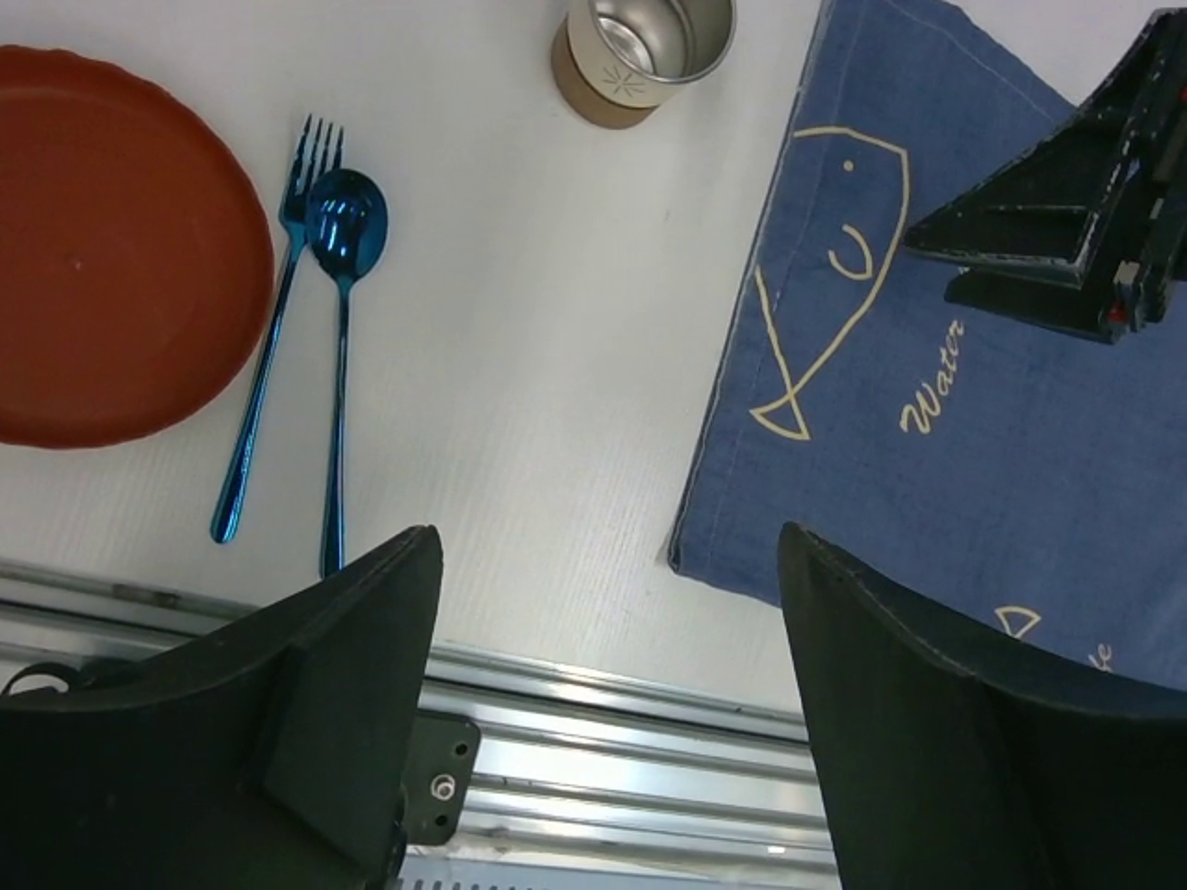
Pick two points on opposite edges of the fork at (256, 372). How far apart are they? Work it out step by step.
Real size ≈ 21.5 cm
Endpoints: (211, 532), (328, 122)
Size in the image = sqrt((328 - 211)^2 + (532 - 122)^2) = 426 px
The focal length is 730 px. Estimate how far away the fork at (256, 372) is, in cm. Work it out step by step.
Depth = focal length * real size / size in the image = 730 * 21.5 / 426 = 36.8 cm
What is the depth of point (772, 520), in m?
0.461
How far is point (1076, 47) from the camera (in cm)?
53.1
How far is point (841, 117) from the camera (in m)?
0.463
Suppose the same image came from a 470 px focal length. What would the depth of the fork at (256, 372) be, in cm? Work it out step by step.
Depth = focal length * real size / size in the image = 470 * 21.5 / 426 = 23.7 cm
